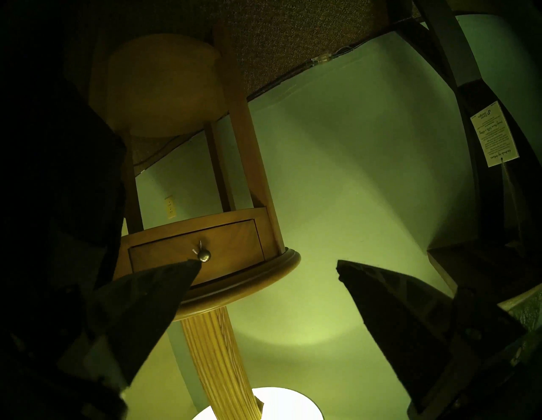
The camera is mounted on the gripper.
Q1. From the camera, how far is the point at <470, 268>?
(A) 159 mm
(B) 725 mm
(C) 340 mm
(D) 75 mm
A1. C

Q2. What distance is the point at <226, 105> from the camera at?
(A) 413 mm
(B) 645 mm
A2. B

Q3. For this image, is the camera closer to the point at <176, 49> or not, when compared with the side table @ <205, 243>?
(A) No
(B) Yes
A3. A

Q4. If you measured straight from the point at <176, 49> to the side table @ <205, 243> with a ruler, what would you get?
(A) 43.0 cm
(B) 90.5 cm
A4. A

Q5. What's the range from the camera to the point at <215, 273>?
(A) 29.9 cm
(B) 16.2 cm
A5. A

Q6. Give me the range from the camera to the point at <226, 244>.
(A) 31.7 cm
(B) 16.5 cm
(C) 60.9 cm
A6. A

